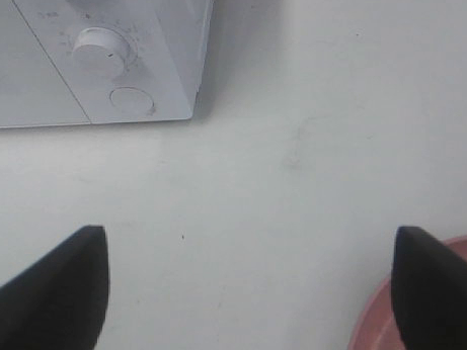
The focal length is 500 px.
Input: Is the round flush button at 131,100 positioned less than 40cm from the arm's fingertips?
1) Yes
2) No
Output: 1
